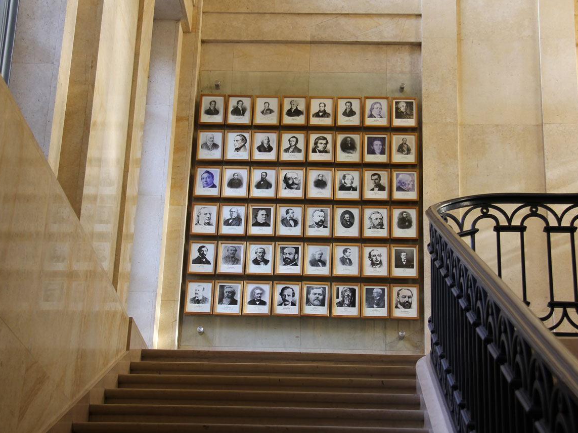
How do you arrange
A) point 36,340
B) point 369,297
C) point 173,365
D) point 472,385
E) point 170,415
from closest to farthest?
point 472,385 < point 36,340 < point 170,415 < point 173,365 < point 369,297

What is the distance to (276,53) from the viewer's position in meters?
10.1

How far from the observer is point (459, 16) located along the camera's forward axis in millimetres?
10034

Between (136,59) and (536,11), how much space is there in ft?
19.1

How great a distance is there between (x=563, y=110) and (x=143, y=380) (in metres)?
6.77

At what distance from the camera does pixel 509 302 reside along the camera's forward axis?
2.71 m

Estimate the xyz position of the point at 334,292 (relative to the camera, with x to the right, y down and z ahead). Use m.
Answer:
(0.60, 1.01, 9.20)

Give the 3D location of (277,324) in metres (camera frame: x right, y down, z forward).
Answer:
(-0.15, 1.43, 9.23)

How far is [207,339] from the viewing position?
30.2ft

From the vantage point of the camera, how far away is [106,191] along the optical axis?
6.62 meters

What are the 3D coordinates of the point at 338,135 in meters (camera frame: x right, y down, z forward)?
(0.68, -1.12, 9.72)

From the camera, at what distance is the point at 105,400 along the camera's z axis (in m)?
5.44

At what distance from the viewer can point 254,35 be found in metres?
10.1

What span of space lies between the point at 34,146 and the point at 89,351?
1778mm

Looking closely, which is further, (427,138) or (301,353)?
(427,138)

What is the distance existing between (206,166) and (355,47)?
2.77m

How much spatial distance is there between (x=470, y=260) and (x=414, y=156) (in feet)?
20.6

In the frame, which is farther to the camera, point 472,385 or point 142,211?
point 142,211

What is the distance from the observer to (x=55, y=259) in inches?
181

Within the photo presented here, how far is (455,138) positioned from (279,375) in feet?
16.2

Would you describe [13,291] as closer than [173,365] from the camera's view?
Yes

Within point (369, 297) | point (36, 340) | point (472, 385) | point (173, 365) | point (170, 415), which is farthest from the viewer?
point (369, 297)

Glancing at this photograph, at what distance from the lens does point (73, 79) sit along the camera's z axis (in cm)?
608
